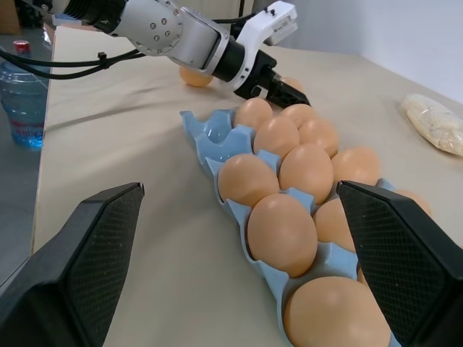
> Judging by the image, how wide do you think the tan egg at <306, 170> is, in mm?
Close to 41 mm.
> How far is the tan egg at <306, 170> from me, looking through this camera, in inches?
That's 8.7 in.
